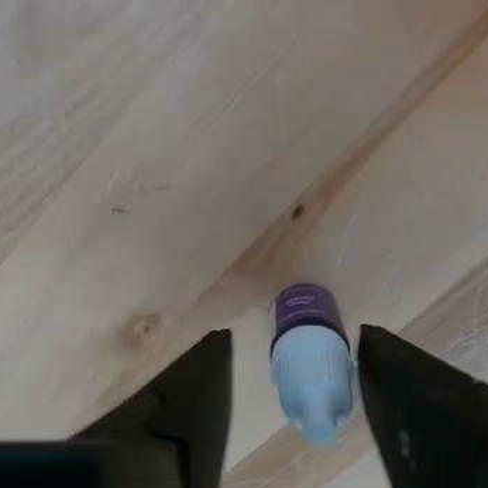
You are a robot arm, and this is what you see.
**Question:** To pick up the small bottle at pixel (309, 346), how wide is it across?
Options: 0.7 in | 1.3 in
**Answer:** 0.7 in

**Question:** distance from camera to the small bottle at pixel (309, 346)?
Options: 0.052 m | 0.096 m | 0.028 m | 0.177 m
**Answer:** 0.096 m

